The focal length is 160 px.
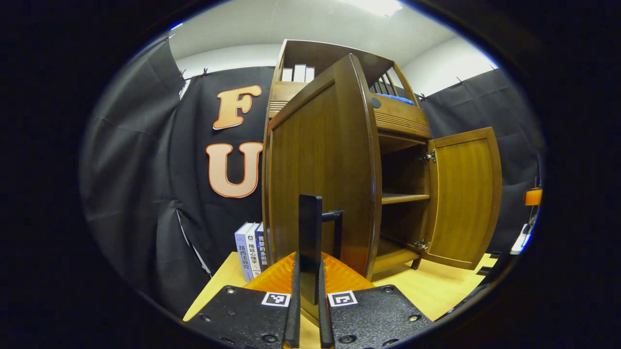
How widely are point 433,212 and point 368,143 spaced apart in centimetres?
51.5

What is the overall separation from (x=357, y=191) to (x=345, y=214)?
1.12 inches

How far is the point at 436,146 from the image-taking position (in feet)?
1.295

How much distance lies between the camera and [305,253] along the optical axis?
0.109 metres

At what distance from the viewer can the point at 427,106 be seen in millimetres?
960

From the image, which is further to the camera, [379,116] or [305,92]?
[379,116]

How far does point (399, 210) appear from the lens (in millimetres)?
621

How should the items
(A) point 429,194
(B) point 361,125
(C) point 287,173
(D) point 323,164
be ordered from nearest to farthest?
1. (B) point 361,125
2. (D) point 323,164
3. (C) point 287,173
4. (A) point 429,194

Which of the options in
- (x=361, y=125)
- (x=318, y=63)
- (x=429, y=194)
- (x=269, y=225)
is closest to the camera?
(x=361, y=125)

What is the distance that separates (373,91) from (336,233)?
1001 mm

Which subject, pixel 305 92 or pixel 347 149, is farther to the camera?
pixel 305 92

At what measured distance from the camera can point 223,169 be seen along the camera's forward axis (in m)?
0.734

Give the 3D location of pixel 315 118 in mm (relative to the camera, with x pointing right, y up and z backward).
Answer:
(8, 87, -192)

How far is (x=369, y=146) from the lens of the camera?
118 mm

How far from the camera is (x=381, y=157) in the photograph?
30.40 inches

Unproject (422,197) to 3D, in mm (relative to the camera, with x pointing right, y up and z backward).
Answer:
(395, -82, -432)

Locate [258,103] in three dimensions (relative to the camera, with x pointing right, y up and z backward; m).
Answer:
(-0.287, 0.468, -0.748)

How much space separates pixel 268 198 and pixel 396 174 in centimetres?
58.9

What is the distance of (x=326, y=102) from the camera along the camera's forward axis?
173 millimetres

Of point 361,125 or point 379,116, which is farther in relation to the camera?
point 379,116

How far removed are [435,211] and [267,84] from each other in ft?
3.673

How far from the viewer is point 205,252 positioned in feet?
2.340

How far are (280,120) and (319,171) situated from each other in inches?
7.20
